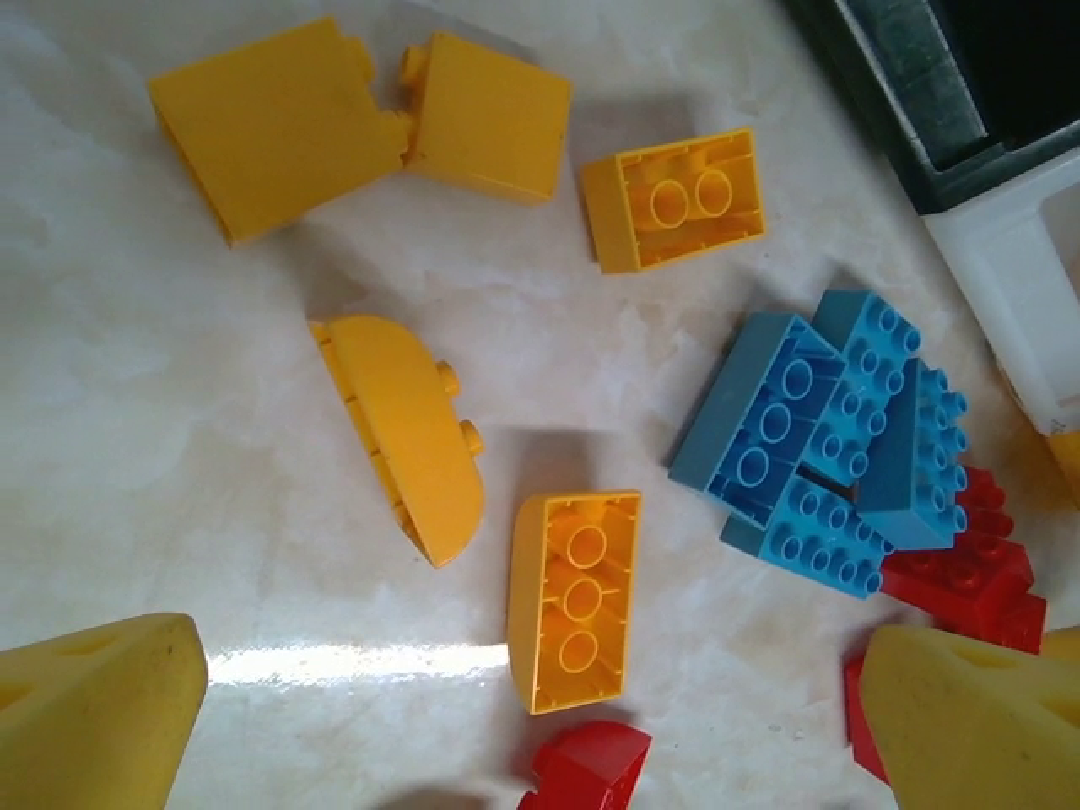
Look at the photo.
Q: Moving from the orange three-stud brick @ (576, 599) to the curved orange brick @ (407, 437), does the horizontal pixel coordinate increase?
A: No.
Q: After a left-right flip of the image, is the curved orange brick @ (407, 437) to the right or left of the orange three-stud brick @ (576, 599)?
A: Right.
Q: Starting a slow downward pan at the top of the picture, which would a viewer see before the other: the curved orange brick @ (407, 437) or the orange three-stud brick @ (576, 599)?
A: The curved orange brick.
